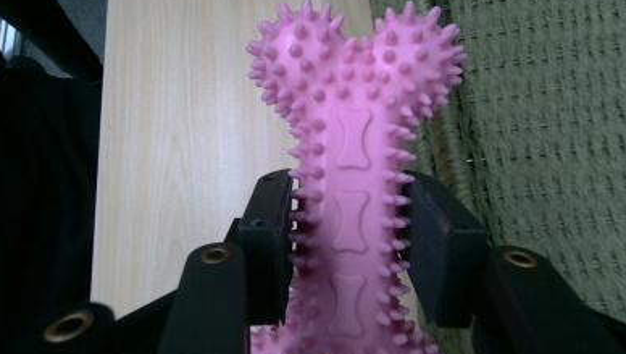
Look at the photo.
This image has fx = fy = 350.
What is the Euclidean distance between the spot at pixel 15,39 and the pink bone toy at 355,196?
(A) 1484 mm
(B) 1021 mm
A
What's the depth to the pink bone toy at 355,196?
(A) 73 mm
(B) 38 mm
A
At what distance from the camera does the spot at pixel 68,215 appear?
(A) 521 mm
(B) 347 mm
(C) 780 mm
B
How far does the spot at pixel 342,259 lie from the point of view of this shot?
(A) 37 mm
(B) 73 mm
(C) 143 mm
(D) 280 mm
B
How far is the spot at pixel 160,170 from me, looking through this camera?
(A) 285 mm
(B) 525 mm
A
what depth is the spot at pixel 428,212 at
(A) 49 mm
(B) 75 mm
B
